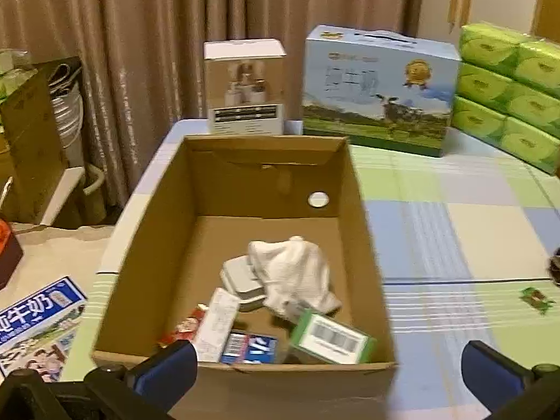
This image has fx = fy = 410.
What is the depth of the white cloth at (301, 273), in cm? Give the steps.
True span ≈ 7.4 cm
Edges: (263, 286), (327, 265)
Span in pixels = sqrt((327 - 263)^2 + (286 - 265)^2) = 67 px
Depth = focal length * true span / span in pixels = 410 * 7.4 / 67 = 45.3 cm
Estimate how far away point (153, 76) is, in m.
1.48
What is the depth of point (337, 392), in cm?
27.0
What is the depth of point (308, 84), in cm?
69.9
